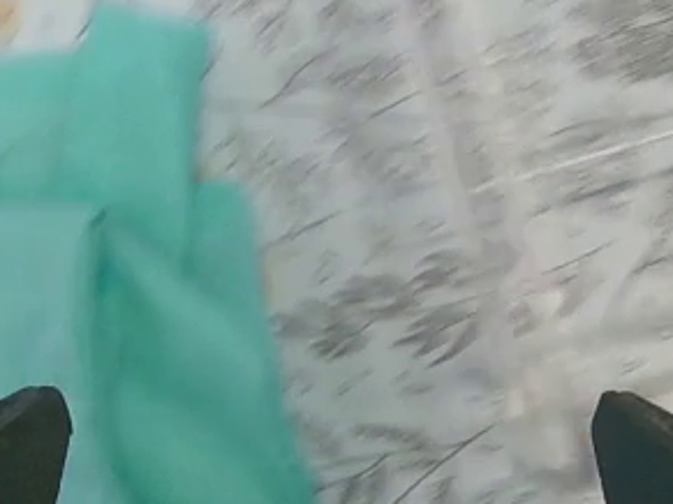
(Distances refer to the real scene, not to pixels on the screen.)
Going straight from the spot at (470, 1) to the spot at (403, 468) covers 6.5 in.
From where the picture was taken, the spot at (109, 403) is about 10.3 in away.
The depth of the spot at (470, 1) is 12.9 in.
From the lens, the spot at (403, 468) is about 11.6 in away.
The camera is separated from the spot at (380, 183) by 12.5 in.
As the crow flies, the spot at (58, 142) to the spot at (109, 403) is 3.8 in.
